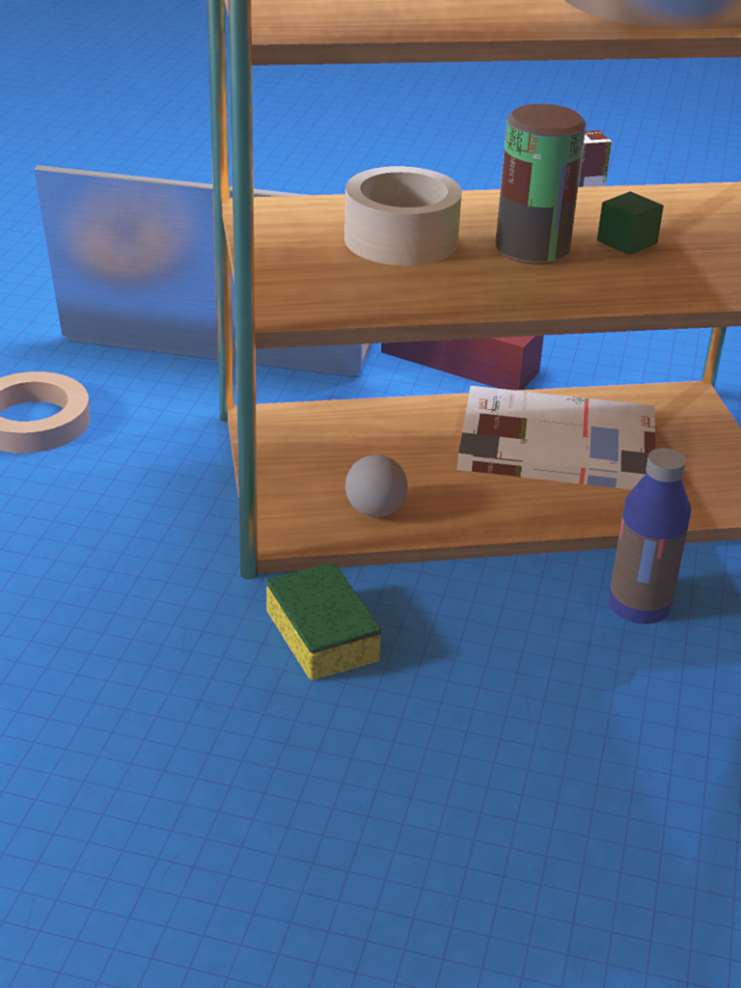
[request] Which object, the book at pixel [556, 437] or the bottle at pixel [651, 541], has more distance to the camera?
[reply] The book
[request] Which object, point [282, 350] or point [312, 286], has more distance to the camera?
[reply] Point [282, 350]
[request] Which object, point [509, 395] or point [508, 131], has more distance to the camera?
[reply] Point [509, 395]
